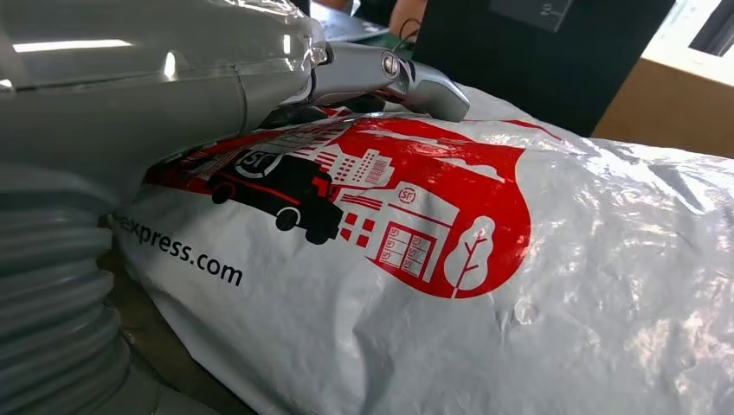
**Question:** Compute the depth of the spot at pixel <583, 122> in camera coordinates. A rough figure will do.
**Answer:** Seen from the camera, the spot at pixel <583, 122> lies at a depth of 10 inches.

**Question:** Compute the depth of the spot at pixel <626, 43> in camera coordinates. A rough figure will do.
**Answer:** Seen from the camera, the spot at pixel <626, 43> lies at a depth of 9 inches.

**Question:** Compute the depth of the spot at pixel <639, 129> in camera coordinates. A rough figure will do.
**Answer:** Seen from the camera, the spot at pixel <639, 129> lies at a depth of 12 inches.

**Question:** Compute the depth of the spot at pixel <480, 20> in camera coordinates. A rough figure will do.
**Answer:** Seen from the camera, the spot at pixel <480, 20> lies at a depth of 10 inches.

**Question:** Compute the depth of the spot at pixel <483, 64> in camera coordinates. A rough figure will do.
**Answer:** Seen from the camera, the spot at pixel <483, 64> lies at a depth of 11 inches.

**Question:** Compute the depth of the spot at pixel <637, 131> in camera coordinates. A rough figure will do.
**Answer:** Seen from the camera, the spot at pixel <637, 131> lies at a depth of 12 inches.

